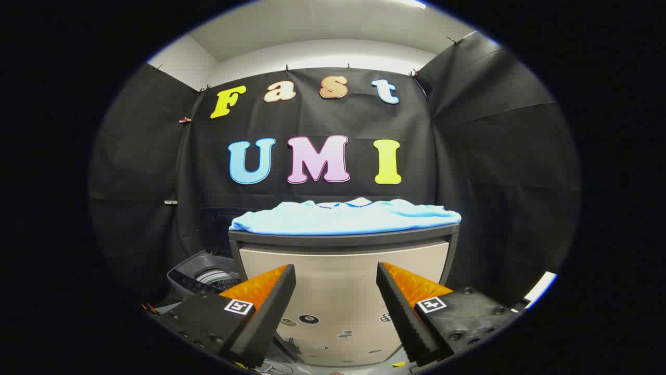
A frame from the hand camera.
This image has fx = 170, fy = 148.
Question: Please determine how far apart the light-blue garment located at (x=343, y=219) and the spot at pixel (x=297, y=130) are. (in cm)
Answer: They're about 84.4cm apart.

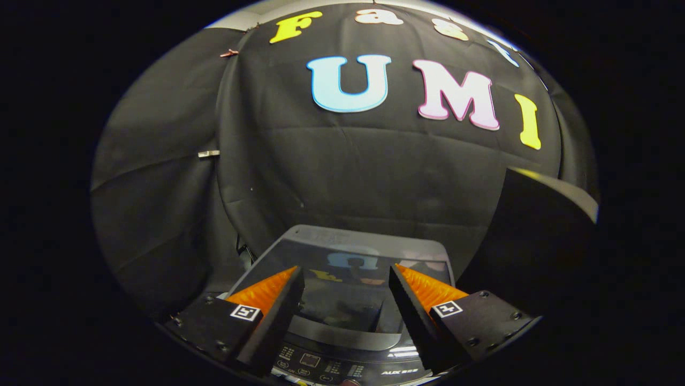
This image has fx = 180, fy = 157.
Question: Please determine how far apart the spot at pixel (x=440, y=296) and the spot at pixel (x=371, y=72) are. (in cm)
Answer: They're about 72.6cm apart.

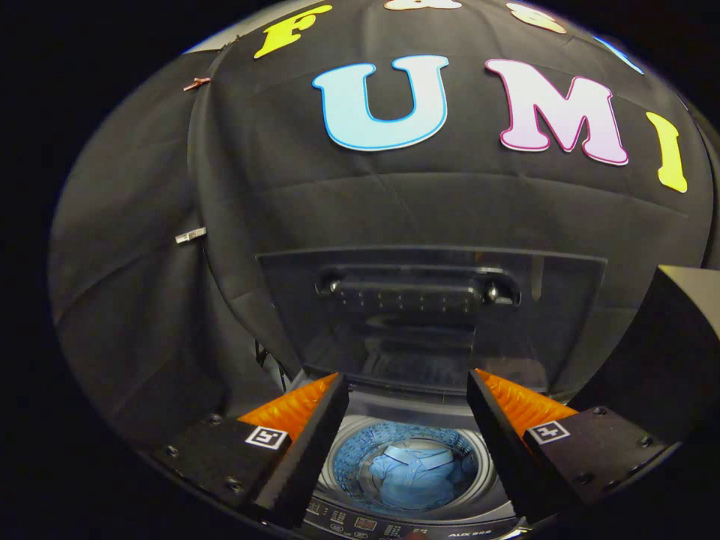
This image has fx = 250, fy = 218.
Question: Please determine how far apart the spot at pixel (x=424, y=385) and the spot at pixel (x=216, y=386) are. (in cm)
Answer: They're about 98.6cm apart.

